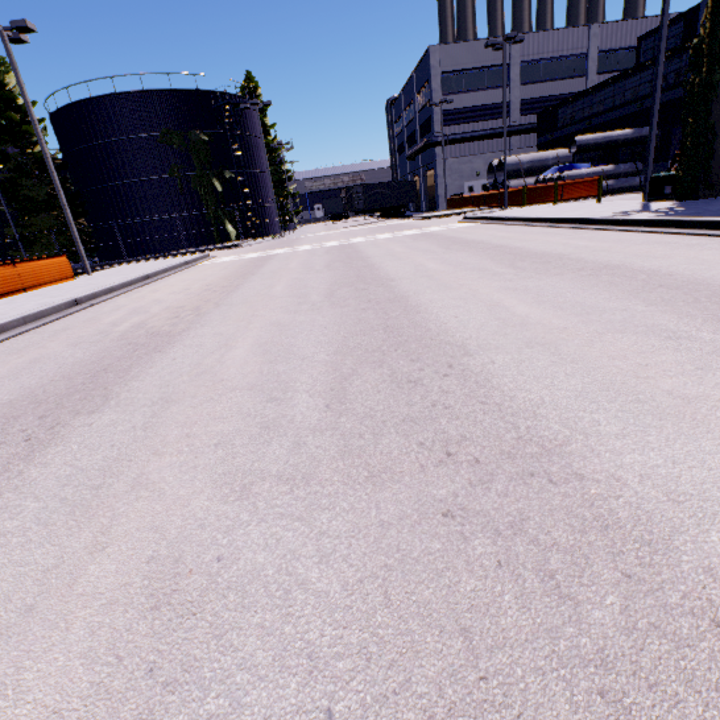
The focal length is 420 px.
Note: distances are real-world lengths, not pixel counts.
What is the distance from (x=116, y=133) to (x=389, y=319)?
128ft

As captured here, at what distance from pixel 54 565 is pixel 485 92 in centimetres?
5229

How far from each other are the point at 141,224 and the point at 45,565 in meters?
40.7

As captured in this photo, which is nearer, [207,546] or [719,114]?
[207,546]

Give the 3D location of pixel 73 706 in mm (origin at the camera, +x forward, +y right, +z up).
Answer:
(1453, -1018, -1230)

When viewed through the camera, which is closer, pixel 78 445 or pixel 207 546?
pixel 207 546

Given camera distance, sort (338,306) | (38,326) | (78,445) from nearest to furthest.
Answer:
(78,445) → (338,306) → (38,326)

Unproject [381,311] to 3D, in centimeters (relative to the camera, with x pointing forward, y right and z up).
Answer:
(649, 33, 72)

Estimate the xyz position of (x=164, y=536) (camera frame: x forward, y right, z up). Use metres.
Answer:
(2.25, -1.06, -0.96)

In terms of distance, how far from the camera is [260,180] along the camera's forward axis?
41725mm

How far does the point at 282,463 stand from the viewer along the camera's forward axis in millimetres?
2783

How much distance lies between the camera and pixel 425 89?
46658 mm

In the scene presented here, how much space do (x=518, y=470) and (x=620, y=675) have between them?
3.73ft

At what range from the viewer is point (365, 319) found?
6.15 meters

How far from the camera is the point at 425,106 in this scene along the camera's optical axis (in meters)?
47.2

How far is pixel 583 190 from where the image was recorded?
27952 millimetres

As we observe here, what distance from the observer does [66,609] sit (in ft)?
6.11

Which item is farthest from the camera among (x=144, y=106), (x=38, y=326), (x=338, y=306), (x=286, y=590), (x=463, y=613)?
(x=144, y=106)

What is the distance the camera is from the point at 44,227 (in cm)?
3634

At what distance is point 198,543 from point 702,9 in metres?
20.1

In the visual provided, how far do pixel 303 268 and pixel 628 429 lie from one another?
11.9 m

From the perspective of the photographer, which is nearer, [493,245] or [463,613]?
[463,613]

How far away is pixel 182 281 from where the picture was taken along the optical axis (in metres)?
14.7
